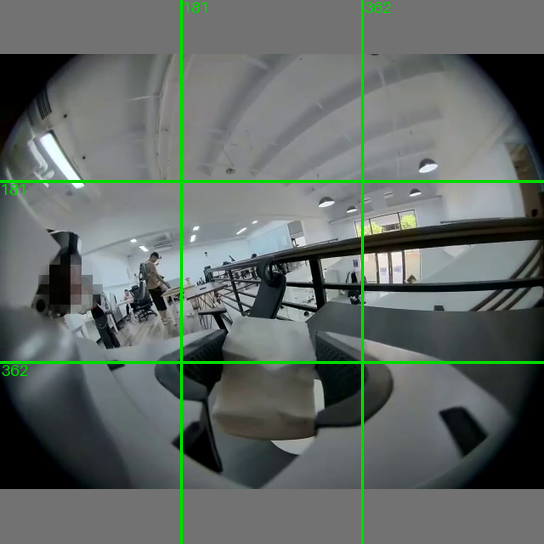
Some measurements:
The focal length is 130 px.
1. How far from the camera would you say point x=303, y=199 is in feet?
About 17.0 ft.
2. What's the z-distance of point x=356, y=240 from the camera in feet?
I'd say 1.6 ft.
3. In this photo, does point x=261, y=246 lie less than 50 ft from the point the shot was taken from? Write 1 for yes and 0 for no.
1
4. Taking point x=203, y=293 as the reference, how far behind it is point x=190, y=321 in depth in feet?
I'd say 3.0 ft.
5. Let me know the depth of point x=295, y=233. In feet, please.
18.7 ft or so.
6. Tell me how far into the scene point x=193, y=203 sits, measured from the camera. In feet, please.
9.4 ft, roughly.
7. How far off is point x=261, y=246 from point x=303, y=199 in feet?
Straight line: 9.5 ft.
